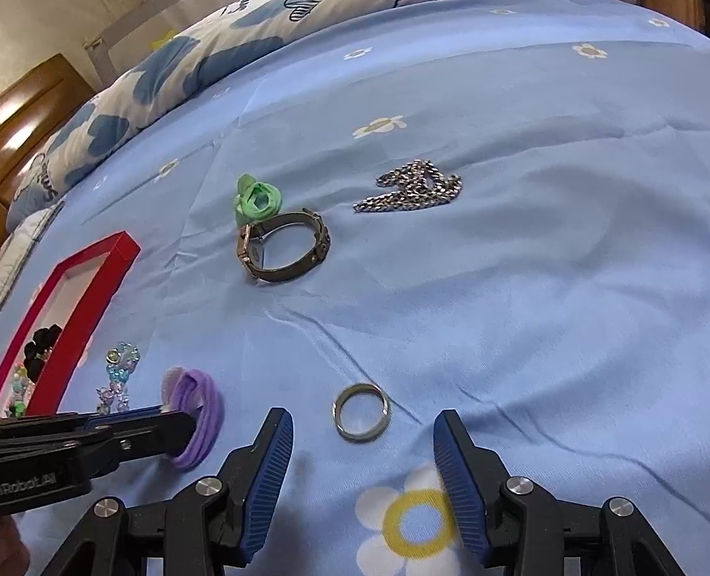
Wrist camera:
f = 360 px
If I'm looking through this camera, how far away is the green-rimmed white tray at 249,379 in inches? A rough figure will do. I'd need a view that shows the green-rimmed white tray, and this one doesn't.
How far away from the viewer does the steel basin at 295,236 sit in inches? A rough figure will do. I don't see the steel basin anywhere in the frame.
Find a blue floral bedsheet and give the pixel. 559,285
